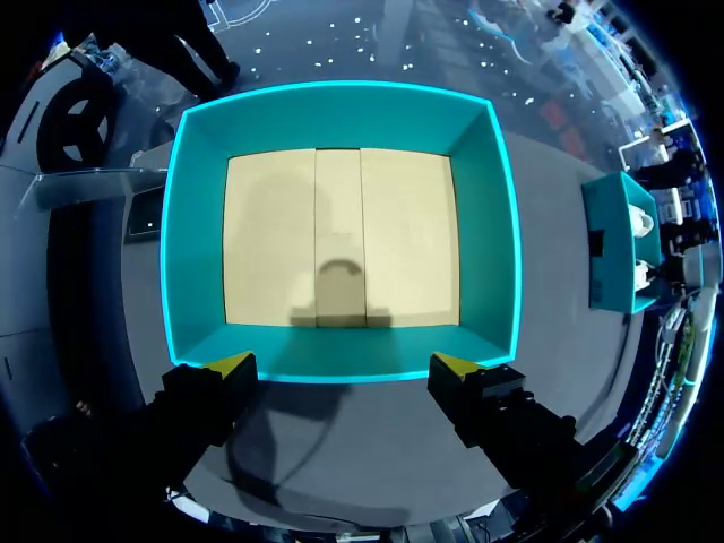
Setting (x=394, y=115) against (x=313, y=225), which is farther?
(x=313, y=225)

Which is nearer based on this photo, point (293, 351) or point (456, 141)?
point (293, 351)

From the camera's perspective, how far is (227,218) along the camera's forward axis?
32.1 centimetres

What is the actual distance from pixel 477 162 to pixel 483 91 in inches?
10.86

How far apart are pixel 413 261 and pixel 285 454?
16.20 inches

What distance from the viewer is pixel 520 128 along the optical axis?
34.2 cm

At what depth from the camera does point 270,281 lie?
325 mm

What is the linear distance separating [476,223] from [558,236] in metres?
0.262

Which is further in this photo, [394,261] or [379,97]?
[394,261]

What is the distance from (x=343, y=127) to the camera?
0.892 ft

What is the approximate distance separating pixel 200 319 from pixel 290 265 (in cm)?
14.5

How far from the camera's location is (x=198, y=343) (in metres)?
0.239

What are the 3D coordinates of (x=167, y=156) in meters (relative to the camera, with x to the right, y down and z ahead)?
(-0.364, -0.223, 0.321)

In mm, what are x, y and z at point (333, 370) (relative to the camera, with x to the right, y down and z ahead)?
(-20, 92, 207)

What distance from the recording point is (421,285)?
332mm

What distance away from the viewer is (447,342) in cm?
26.2

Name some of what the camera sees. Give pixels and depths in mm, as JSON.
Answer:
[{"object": "empty box", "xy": [338, 96], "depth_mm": 212}]

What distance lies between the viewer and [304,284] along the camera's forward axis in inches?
12.85
